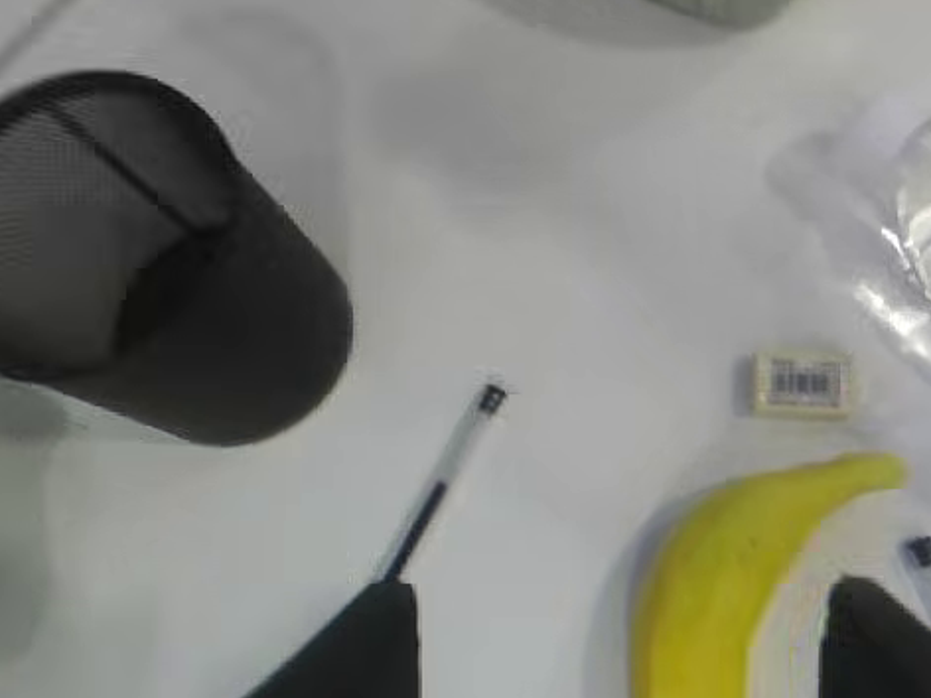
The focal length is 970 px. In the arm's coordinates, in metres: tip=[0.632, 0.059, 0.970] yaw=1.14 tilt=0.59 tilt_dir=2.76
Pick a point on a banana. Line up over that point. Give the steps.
Banana: at (728, 663)
Going straight down, the gripper lands at: (630, 628)
Offset right in the picture ≈ 0.028 m
Offset up in the picture ≈ -0.009 m
Picture right, in the arm's axes = (cos(yaw), sin(yaw)) = (cos(1.14), sin(1.14)) = (0.418, 0.909)
Picture up, in the arm's axes = (-sin(yaw), cos(yaw)) = (-0.909, 0.418)
Move = offset right × picture right + offset up × picture up = 0.028 × (0.418, 0.909) + (-0.009) × (-0.909, 0.418) = (0.020, 0.022) m
Goal = tip + move = (0.632, 0.059) + (0.020, 0.022) = (0.652, 0.081) m
Distance to move = √(0.020² + 0.022²) = 0.030 m
Already lined up (within 0.02 m)? 0.030 ≥ 0.02, so no
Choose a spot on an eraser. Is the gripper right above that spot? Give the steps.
Eraser: at (799, 379)
Going straight down, the gripper lands at: (630, 628)
Offset right in the picture ≈ 0.056 m
Offset up in the picture ≈ 0.080 m
Picture right, in the arm's axes = (cos(yaw), sin(yaw)) = (cos(1.14), sin(1.14)) = (0.418, 0.909)
Picture up, in the arm's axes = (-sin(yaw), cos(yaw)) = (-0.909, 0.418)
Move = offset right × picture right + offset up × picture up = 0.056 × (0.418, 0.909) + 0.080 × (-0.909, 0.418) = (-0.049, 0.084) m
Goal = tip + move = (0.632, 0.059) + (-0.049, 0.084) = (0.583, 0.143) m
Distance to move = √((-0.049)² + 0.084²) = 0.097 m
Lined up (within 0.02 m)? 0.097 ≥ 0.02, so no
